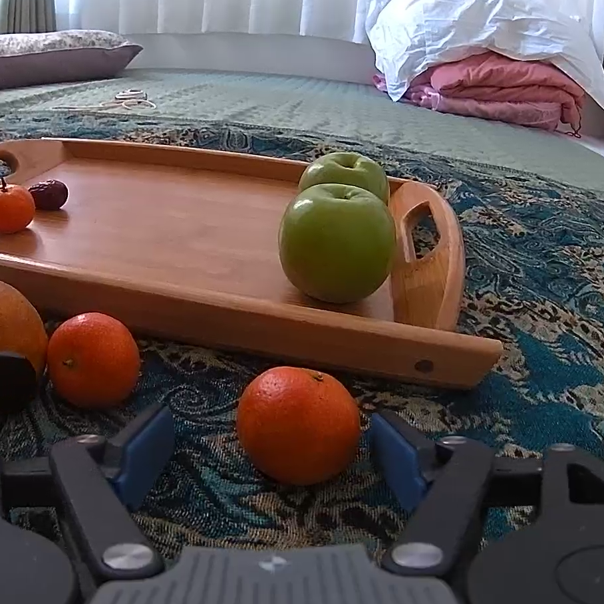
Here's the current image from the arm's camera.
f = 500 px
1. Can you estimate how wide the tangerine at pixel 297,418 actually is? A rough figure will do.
39 millimetres
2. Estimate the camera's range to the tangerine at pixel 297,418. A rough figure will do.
144 millimetres
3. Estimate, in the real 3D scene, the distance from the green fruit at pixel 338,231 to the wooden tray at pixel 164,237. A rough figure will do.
122 millimetres
